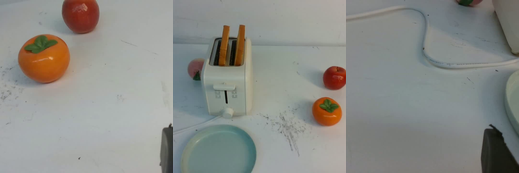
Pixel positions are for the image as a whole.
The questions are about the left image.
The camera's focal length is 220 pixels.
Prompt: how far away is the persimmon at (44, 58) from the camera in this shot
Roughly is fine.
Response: 34 cm.

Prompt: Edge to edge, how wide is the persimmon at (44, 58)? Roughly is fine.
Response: I'd estimate 8 cm.

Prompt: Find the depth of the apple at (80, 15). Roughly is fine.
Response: The depth is 45 cm.

